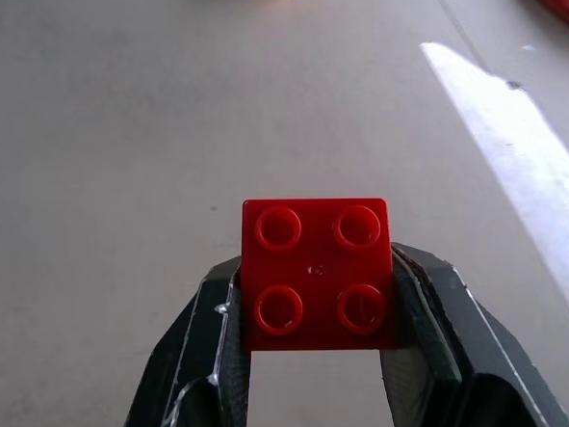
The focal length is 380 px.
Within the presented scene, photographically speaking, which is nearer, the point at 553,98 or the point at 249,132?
the point at 249,132

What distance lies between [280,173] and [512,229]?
125 millimetres

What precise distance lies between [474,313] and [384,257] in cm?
2.0

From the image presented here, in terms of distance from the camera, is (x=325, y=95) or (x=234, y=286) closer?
(x=234, y=286)

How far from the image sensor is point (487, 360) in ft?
0.19

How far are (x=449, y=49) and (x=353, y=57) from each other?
0.241 ft

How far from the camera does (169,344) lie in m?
0.06

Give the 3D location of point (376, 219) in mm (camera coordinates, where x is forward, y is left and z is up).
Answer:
(79, -19, -1)

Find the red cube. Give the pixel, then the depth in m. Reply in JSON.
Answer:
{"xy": [316, 273], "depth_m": 0.077}

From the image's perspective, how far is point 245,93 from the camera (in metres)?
0.22

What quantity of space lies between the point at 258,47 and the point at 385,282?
0.689 feet

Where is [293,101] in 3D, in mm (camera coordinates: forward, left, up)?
(224, -5, 66)

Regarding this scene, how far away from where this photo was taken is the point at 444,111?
0.23m

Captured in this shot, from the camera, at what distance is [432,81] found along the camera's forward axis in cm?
24.8

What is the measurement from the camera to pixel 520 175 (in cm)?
21.5

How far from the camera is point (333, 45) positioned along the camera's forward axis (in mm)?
254

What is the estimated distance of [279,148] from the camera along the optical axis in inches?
8.06

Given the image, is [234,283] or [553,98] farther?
[553,98]
